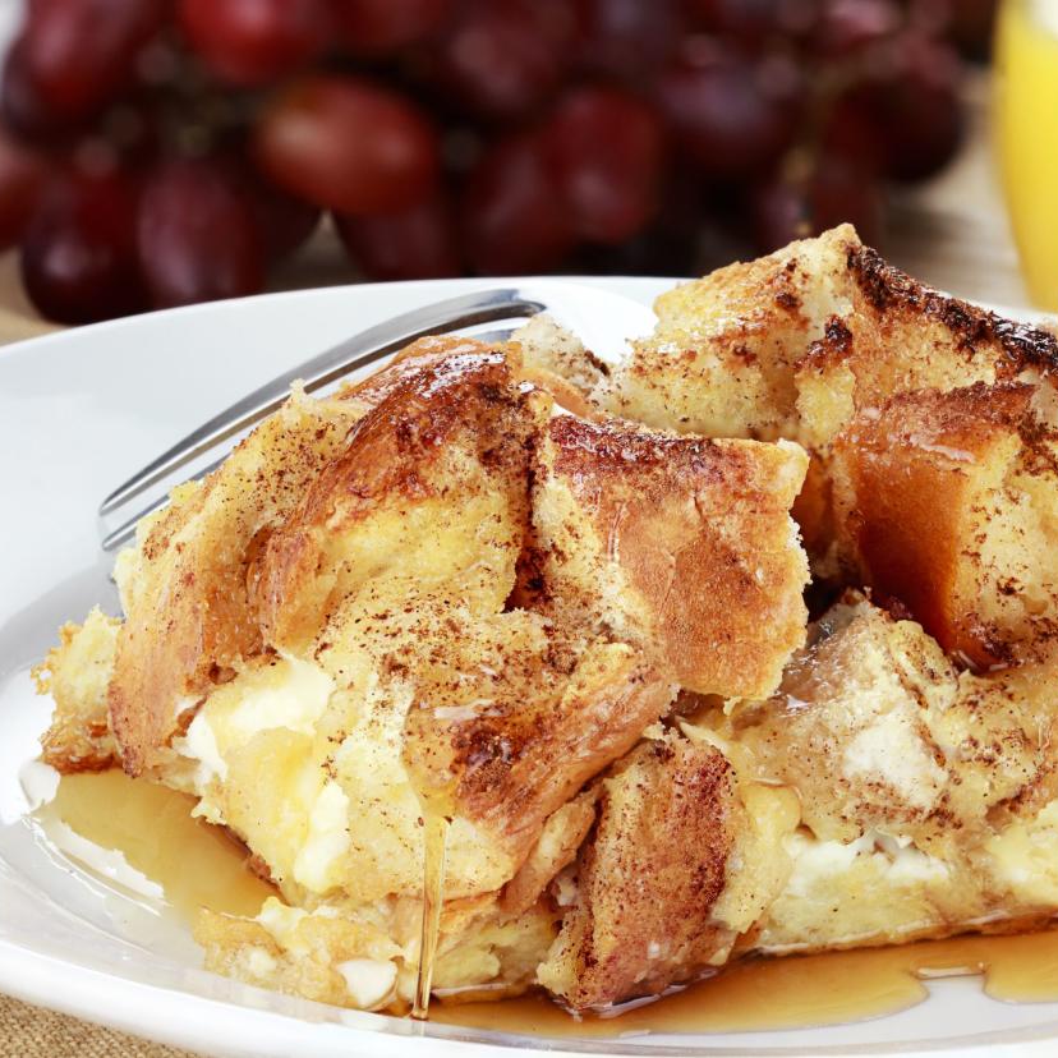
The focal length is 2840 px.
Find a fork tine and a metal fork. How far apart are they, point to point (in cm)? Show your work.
Fork tine: pixel (326, 376), depth ~ 28.5 cm
Metal fork: pixel (359, 354), depth ~ 28.6 cm
Offset across the image ~ 0.4 cm
Depth offset = 28.6 - 28.5 = 0.1 cm
Straight-line distance = sqrt(offset across the image**2 + depth offset**2) = sqrt(0.4**2 + 0.1**2) = 0.4 cm
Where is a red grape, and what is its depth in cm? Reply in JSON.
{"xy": [346, 145], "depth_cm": 35.4}
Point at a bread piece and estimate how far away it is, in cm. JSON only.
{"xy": [695, 648], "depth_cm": 22.2}
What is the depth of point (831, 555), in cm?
23.9
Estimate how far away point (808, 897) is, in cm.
22.7
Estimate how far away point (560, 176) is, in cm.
36.4
